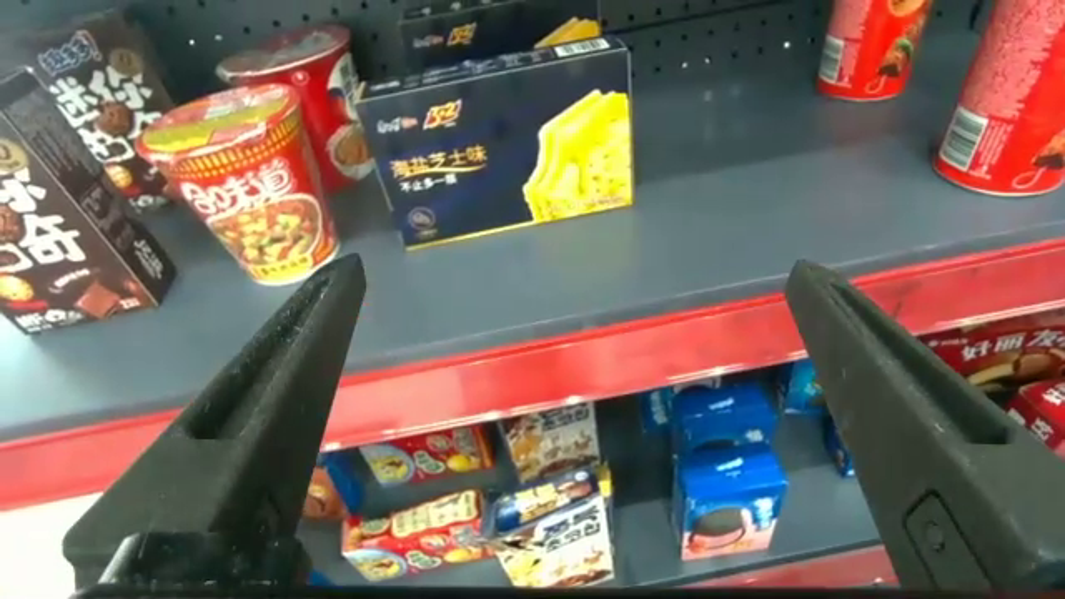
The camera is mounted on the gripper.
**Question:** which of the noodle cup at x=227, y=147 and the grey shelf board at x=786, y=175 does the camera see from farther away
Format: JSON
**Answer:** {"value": "grey shelf board"}

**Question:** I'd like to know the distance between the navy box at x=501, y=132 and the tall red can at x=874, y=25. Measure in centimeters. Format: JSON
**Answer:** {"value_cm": 30.6}

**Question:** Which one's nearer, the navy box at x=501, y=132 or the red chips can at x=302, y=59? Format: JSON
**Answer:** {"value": "navy box"}

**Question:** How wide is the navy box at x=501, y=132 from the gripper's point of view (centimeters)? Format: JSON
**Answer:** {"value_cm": 10.3}

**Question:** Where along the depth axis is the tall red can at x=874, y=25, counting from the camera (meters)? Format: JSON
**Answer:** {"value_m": 0.404}

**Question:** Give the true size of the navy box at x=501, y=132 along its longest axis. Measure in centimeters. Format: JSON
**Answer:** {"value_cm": 15.4}

